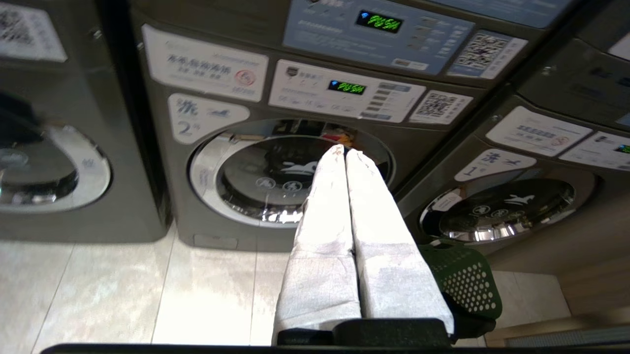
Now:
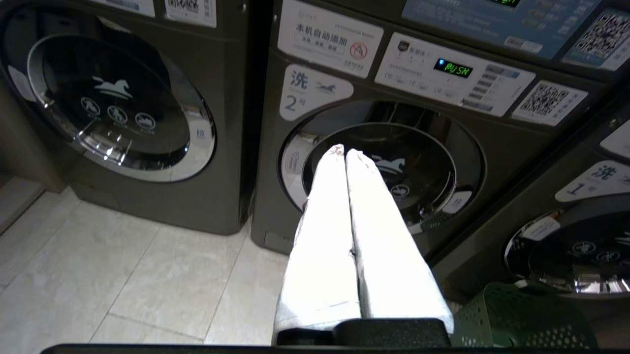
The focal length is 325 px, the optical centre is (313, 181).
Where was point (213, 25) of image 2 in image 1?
[62, 58]
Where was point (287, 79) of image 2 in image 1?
[173, 108]
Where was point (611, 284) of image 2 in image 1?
[501, 229]
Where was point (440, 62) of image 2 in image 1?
[333, 83]
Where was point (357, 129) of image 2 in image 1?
[261, 143]
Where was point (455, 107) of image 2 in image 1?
[356, 119]
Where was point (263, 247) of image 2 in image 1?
[194, 246]
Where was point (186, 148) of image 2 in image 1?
[76, 177]
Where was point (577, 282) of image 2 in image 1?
[476, 233]
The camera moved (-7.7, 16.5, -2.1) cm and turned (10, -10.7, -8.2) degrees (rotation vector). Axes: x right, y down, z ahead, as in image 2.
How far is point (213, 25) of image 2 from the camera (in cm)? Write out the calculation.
Match in image 1: (62, 58)
Lens distortion: small
With the camera's turn undone = (62, 58) rotated by (-10, 10.7, 8.2) degrees = (170, 104)
Shift in y = 104 − 25 = 79 px
Pixels from centre = 104 − 181 = -77 px
Depth = (focal length × move down − pixels from centre × move ahead) ÷ shift = (325 × 16.5 − (-77) × (-2.1)) ÷ 79 = (5362.5 − 161.7) ÷ 79 = 5200.8 ÷ 79 = 65.8 cm
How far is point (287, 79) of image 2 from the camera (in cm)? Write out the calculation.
Match in image 1: (173, 108)
Lens distortion: small
With the camera's turn undone = (173, 108) rotated by (-10, 10.7, 8.2) degrees = (250, 155)
Shift in y = 155 − 79 = 76 px
Pixels from centre = 155 − 181 = -26 px
Depth = (focal length × move down − pixels from centre × move ahead) ÷ shift = (325 × 16.5 − (-26) × (-2.1)) ÷ 76 = (5362.5 − 54.6) ÷ 76 = 5307.9 ÷ 76 = 69.8 cm
